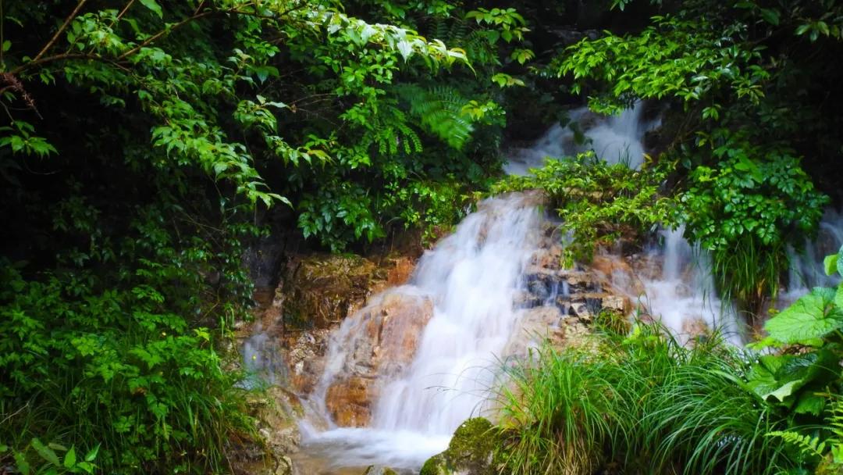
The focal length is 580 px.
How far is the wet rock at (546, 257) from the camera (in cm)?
586.7
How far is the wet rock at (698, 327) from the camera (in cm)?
506.6
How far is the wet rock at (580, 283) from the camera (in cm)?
541.4
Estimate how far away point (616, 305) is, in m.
5.098
